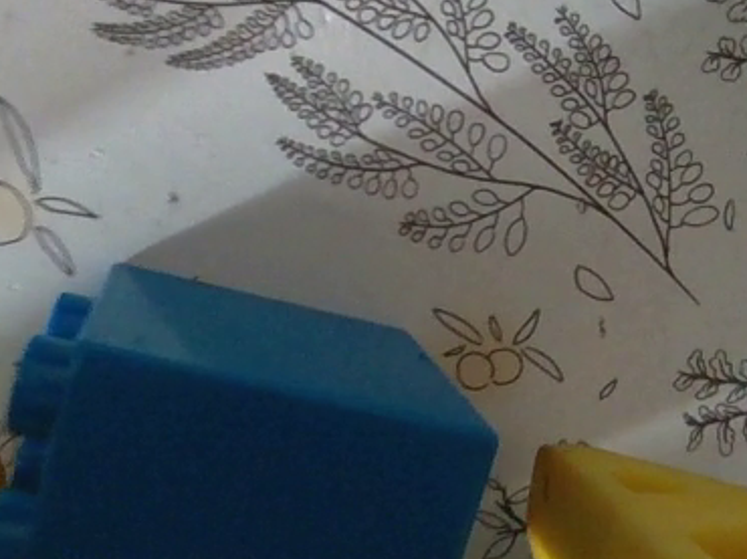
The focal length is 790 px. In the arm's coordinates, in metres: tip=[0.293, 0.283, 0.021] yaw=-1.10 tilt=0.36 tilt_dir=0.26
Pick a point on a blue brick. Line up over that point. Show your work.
Blue brick: at (237, 493)
Where the gripper would land: (272, 489)
Gap right in the picture ≈ -0.005 m
Gap up in the picture ≈ 0.009 m
Picture right, in the arm's axes = (cos(yaw), sin(yaw)) = (cos(-1.10), sin(-1.10)) = (0.454, -0.891)
Picture up, in the arm's axes = (-sin(yaw), cos(yaw)) = (0.891, 0.454)
Move = gap right × picture right + gap up × picture up = -0.005 × (0.454, -0.891) + 0.009 × (0.891, 0.454) = (0.006, 0.009) m
Target = tip + move = (0.293, 0.283) + (0.006, 0.009) = (0.299, 0.292) m
Length of the move = √(0.006² + 0.009²) = 0.011 m
Lined up to begin with (within 0.02 m)? 0.011 < 0.02, so yes
